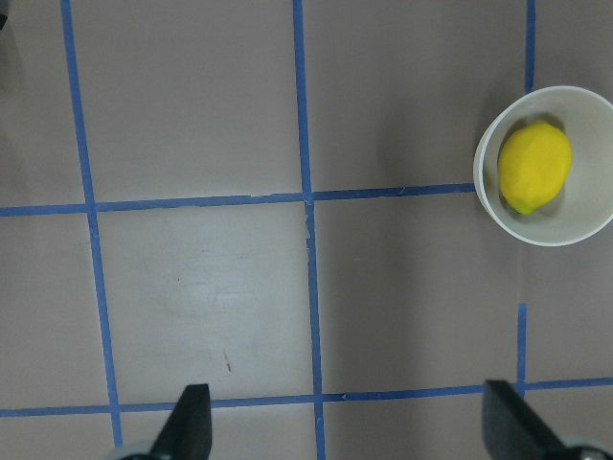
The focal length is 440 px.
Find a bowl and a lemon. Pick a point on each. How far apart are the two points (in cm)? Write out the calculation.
Bowl: pixel (579, 211), depth ≈ 45.4 cm
Lemon: pixel (534, 160), depth ≈ 42.6 cm
Gap in the image plane ≈ 7.7 cm
Depth gap = 45.4 - 42.6 = 2.8 cm
Total distance = sqrt(gap in the image plane^2 + depth gap^2) = sqrt(7.7^2 + 2.8^2) = 8.2 cm
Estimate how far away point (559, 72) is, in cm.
47.0
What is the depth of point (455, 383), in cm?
52.1
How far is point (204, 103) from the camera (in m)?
0.470
